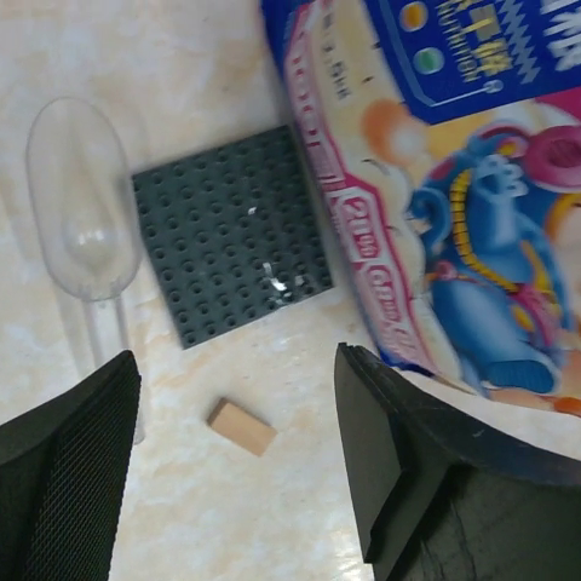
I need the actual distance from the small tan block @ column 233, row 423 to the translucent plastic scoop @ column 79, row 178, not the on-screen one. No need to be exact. It's about 21 centimetres.
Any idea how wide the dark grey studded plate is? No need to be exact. 13 centimetres, roughly.
